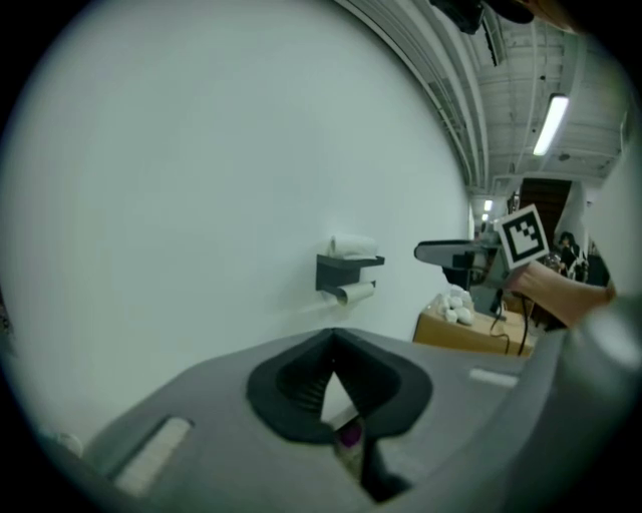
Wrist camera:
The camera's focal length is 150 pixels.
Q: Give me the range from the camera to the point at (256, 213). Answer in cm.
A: 26.4
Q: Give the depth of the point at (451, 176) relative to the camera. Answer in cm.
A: 134.2
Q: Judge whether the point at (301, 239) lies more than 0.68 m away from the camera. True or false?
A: False.
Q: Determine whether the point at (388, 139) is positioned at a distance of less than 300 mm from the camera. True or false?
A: False.
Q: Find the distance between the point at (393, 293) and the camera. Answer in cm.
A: 61.3
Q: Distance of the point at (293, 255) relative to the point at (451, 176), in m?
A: 2.077
